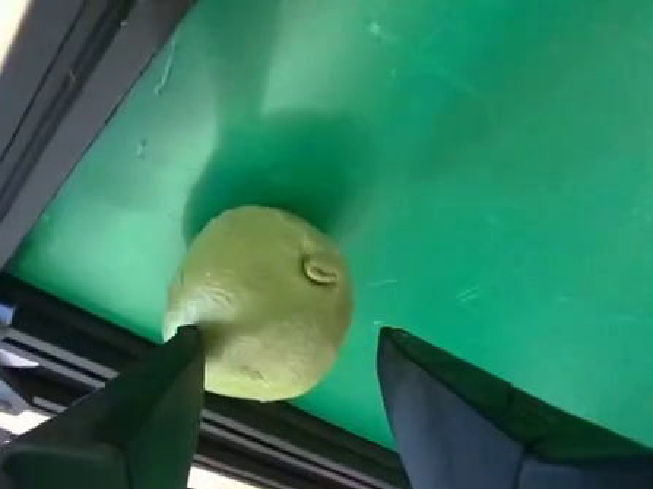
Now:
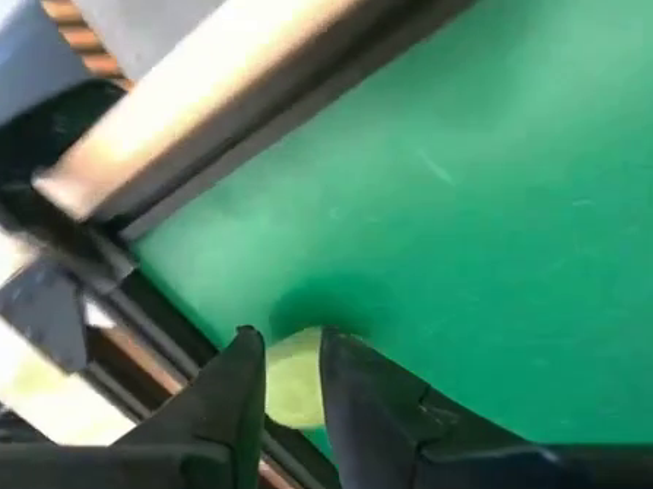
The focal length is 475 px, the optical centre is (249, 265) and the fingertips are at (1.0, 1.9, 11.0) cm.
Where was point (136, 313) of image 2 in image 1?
[46, 347]
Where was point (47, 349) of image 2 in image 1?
out of view
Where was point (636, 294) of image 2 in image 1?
out of view
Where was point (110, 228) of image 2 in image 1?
out of view
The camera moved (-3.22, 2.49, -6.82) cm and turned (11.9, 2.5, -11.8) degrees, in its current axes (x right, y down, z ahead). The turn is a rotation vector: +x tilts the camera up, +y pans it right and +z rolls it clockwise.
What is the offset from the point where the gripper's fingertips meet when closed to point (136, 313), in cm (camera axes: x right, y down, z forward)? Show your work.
Same point in image 1: (46, 347)
Lens distortion: small
With the camera's turn undone = (46, 347) rotated by (-11.9, -2.5, 11.8) degrees = (-14, 406)
Parallax in x = -14 - 136 = -150 px
Pixels from centre = -14 - 249 = -263 px
Depth = (focal length × move right - pixels from centre × move ahead) / parallax = (475 × (-3.22) - (-263) × (-6.82)) / (-150) = (-1529.5 - 1793.66) / (-150) = -3323.16 / (-150) = 22.2 cm
Right of the camera = (x - centre x) × depth / focal length = (136 - 249) × 22.2 / 475 = -5.3 cm
Down from the camera = (y - centre y) × depth / focal length = (313 - 265) × 22.2 / 475 = 2.2 cm
From the fingertips = (right, down, depth) - fingertips = (-5.3, 2.2, 22.2) - (1.0, 1.9, 11.0) = (-6.3, 0.3, 11.2) cm
Between the fingers? no
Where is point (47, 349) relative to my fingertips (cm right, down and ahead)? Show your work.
Same point in image 1: out of view, so can't triangulate
Depth by eye ≈ 25.2 cm
Right of the camera = (x - centre x) × depth / focal length = (47 - 249) × 25.2 / 475 = -10.7 cm
Down from the camera = (y - centre y) × depth / focal length = (349 - 265) × 25.2 / 475 = 4.5 cm
From the fingertips = (right, down, depth) - fingertips = (-10.7, 4.5, 25.2) - (1.0, 1.9, 11.0) = (-11.7, 2.6, 14.2) cm
Between the fingers? no
